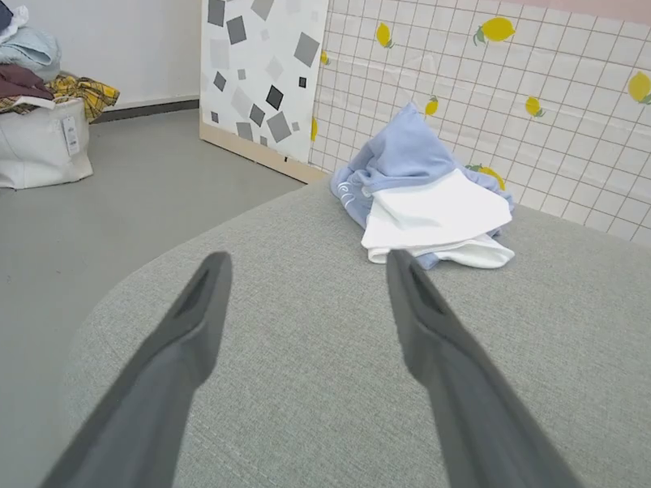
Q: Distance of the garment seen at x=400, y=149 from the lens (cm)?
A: Measured from the camera, the garment seen at x=400, y=149 is 36.6 cm away.
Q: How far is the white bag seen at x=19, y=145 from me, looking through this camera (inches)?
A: The camera sees the white bag seen at x=19, y=145 at a depth of 40.0 in.
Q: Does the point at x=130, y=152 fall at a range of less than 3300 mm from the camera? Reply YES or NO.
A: YES
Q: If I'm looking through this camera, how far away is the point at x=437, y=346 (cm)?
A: The point at x=437, y=346 has a depth from the camera of 7.9 cm.
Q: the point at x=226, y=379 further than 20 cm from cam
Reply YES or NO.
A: YES
